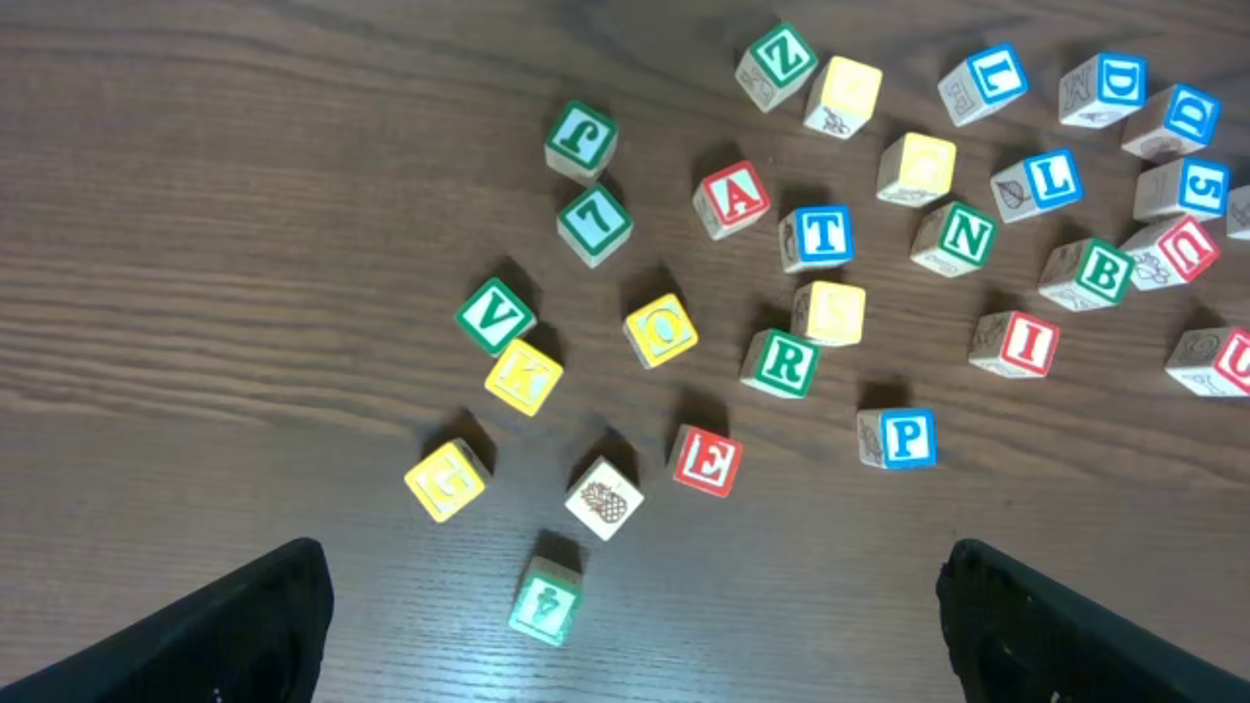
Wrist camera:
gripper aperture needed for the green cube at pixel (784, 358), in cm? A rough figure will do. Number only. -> 4
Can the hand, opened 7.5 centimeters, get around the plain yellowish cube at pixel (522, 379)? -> yes
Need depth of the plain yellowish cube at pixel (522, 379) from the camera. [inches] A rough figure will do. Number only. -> 13
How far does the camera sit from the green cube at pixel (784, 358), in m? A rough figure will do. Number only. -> 0.34
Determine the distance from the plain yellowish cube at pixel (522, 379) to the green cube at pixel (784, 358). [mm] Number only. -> 137
